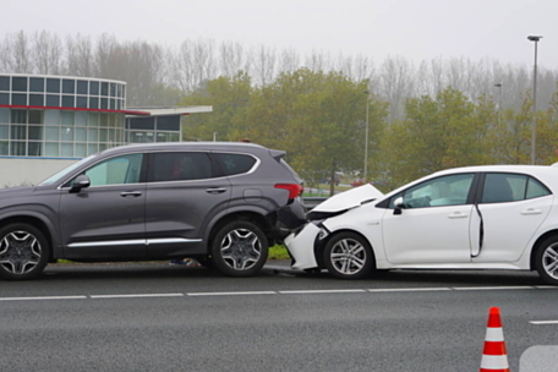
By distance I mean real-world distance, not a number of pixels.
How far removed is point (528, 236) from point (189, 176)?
4.55 metres

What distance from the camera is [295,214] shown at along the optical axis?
12.8 metres

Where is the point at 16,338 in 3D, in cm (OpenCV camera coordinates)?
(-236, 137, 836)

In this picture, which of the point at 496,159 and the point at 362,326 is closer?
the point at 362,326

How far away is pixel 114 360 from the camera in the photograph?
740 cm

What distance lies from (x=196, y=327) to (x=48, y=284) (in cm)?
380

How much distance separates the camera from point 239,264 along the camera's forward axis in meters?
12.7

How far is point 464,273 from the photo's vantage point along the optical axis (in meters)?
13.4

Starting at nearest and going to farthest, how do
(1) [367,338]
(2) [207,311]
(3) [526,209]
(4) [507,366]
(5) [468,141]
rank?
(4) [507,366]
(1) [367,338]
(2) [207,311]
(3) [526,209]
(5) [468,141]

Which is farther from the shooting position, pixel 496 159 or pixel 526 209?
pixel 496 159

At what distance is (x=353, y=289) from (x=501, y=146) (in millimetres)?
54488

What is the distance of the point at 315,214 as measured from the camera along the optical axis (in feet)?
41.8

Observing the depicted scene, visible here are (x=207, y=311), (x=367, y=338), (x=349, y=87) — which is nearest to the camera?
(x=367, y=338)

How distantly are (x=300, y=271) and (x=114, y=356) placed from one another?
243 inches

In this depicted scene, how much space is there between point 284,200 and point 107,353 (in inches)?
213

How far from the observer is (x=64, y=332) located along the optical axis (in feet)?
28.4

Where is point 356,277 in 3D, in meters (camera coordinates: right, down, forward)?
(1.03, 1.21, 12.38)

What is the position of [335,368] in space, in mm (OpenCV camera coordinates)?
(434, 1394, 7081)

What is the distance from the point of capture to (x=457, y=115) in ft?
208

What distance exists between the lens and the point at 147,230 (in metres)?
12.4

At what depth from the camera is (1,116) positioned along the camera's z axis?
184 ft

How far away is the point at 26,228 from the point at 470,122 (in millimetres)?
53728
